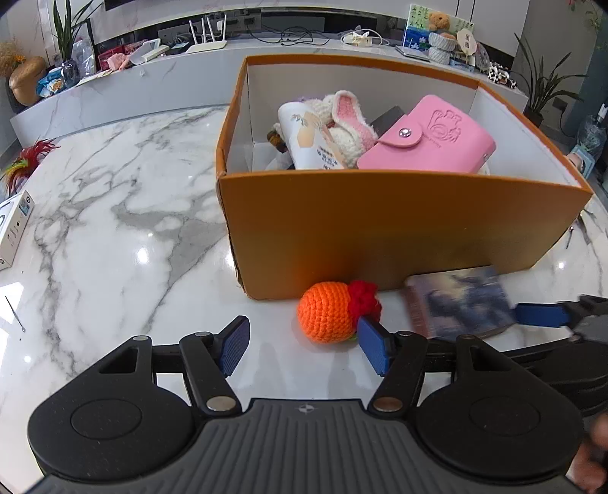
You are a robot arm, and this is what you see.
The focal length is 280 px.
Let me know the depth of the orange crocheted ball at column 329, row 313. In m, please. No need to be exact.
0.16
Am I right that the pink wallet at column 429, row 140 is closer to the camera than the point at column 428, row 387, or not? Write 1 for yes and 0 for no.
0
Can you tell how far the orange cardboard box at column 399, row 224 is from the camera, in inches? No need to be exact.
6
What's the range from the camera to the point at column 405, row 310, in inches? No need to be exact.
8
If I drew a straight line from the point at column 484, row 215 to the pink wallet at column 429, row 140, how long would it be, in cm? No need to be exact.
8
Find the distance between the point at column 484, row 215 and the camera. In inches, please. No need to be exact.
6
